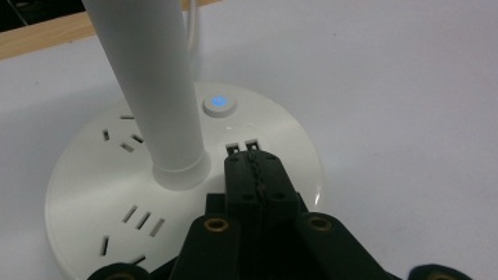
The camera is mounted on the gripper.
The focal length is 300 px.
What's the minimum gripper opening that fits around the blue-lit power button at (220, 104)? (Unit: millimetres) Around 15 mm across.
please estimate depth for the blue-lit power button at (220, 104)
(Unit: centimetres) It's about 14.5 cm away.
